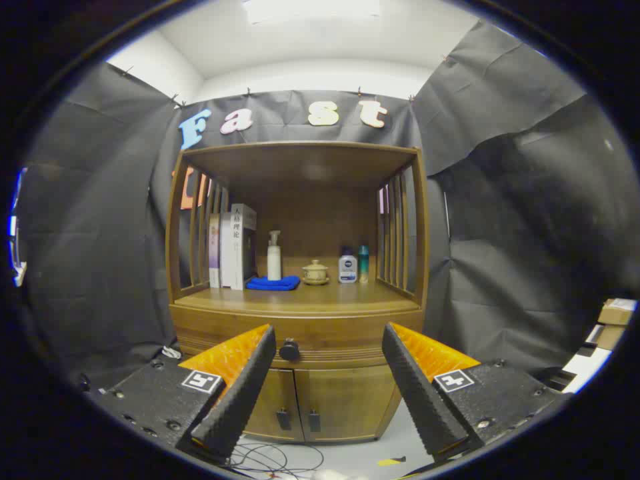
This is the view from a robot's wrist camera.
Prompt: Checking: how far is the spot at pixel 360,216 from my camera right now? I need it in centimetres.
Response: Estimated at 77.8 centimeters.

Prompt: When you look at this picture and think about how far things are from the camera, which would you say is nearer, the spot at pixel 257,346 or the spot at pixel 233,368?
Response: the spot at pixel 233,368

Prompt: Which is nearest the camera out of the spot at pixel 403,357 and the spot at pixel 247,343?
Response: Closer: the spot at pixel 403,357

